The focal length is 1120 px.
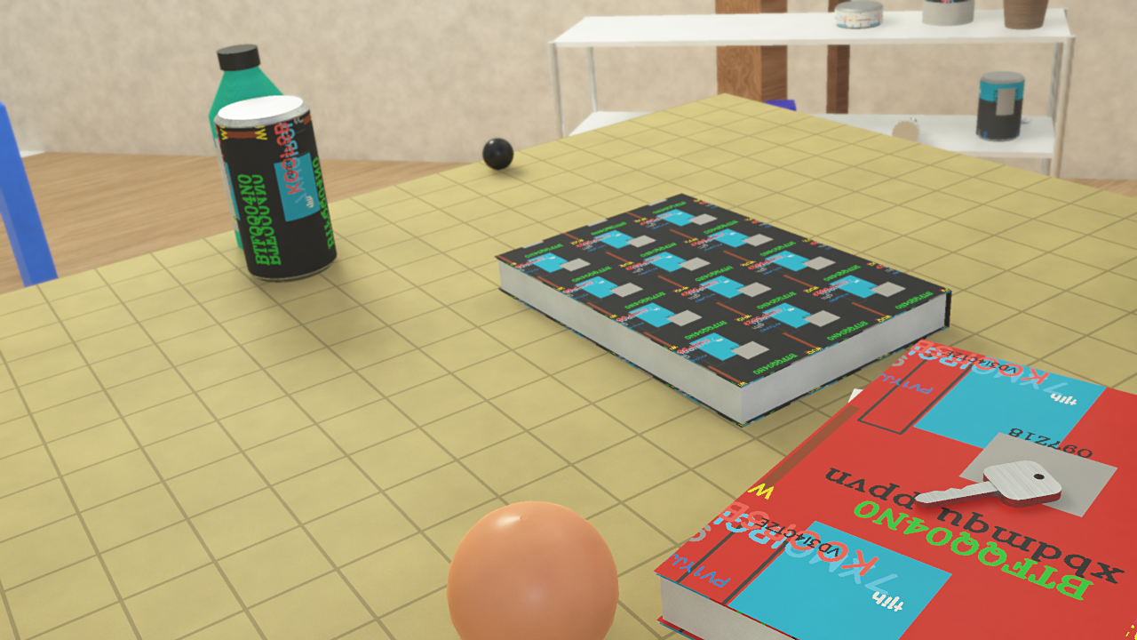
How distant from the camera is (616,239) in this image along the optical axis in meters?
0.77

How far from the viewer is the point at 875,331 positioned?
63.2cm

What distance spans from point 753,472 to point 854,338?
0.12 meters

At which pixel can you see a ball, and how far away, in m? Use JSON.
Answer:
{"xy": [532, 577], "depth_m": 0.404}

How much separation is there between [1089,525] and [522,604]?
0.704 ft

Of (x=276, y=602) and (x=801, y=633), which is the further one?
(x=276, y=602)

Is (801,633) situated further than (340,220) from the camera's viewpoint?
No

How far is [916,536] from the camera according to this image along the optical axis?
0.43m

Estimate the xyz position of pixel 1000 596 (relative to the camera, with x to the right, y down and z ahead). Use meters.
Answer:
(0.151, 0.096, 0.392)

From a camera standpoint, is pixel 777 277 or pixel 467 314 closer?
pixel 777 277

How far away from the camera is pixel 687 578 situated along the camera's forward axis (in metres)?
0.41

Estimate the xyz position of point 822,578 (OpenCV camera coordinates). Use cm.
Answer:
(9.2, 9.4, 40.9)

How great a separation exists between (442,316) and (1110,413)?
16.14 inches

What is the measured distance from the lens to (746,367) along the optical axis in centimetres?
59.5

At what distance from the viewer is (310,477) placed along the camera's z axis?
581 mm

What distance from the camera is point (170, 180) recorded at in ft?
13.88

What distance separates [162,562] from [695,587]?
10.40 inches

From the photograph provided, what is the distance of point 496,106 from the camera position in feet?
13.09
